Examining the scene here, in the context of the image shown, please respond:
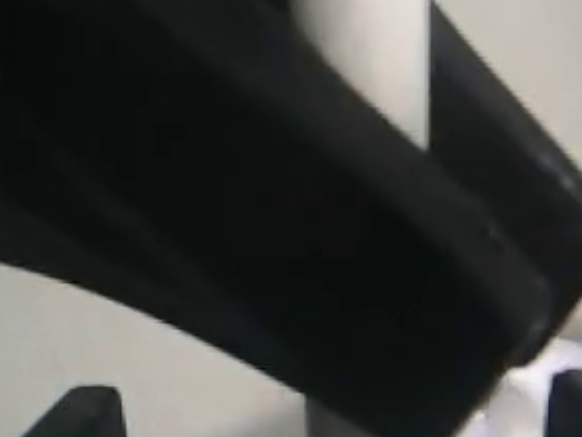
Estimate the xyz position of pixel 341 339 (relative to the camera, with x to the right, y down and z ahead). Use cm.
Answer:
(0.5, 1.1, 9.6)

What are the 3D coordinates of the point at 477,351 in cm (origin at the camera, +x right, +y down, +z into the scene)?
(1.6, 1.2, 9.1)

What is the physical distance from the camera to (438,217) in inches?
3.53

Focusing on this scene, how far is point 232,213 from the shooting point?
0.095 meters

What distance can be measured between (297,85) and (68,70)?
2.1cm

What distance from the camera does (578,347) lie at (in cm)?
31.1

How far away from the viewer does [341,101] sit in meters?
0.092

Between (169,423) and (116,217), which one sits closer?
(116,217)

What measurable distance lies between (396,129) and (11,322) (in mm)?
313

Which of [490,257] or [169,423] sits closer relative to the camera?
[490,257]

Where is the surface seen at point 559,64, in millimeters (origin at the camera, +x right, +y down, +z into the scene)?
(92, -53, 351)

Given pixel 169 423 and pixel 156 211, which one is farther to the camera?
pixel 169 423

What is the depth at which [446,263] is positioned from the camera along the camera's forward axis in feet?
0.294

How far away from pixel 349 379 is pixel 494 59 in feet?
0.918

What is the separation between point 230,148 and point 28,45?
0.070 ft

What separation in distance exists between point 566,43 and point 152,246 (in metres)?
0.284

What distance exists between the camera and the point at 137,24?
9.1 centimetres

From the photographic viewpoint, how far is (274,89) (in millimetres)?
90

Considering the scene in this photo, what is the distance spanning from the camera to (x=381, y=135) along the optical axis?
3.60 inches

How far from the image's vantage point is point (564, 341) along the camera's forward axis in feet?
1.028
